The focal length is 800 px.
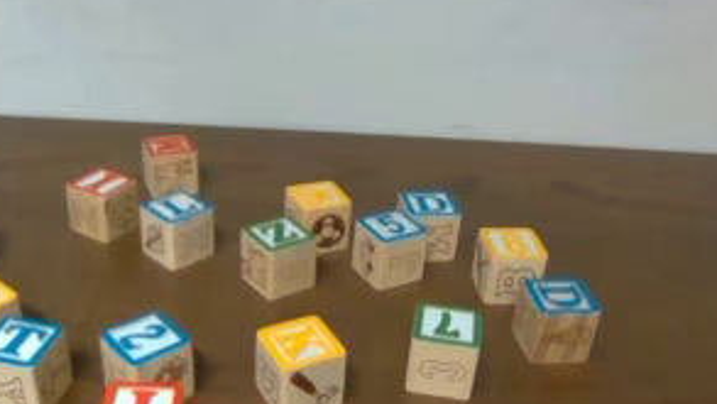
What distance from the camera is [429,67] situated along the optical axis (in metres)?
0.601

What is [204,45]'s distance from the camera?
0.588 meters

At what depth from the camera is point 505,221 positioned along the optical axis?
506mm

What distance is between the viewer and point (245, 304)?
15.94 inches

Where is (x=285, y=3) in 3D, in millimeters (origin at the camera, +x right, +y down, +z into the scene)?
(-53, -139, 577)

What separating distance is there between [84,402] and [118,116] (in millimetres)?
325

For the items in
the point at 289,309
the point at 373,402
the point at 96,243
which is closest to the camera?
the point at 373,402

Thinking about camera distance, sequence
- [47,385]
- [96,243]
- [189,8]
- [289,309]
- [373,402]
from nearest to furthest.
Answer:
[47,385]
[373,402]
[289,309]
[96,243]
[189,8]

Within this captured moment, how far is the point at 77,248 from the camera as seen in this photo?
442 mm

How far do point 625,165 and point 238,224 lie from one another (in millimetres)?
292

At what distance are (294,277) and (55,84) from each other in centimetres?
29.8

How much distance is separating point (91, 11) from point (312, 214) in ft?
0.851

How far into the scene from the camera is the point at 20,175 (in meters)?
0.519

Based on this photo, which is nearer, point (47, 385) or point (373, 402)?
point (47, 385)

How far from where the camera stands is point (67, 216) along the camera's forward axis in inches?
18.61

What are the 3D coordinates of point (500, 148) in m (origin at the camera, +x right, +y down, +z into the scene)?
(0.105, -0.039, 0.609)

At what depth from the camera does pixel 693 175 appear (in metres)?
0.589

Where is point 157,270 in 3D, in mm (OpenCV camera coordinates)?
(-110, 38, 427)

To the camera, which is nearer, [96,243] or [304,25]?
[96,243]

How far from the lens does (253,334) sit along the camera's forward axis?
384 mm

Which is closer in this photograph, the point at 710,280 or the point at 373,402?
the point at 373,402

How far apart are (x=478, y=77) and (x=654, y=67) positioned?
0.420 feet
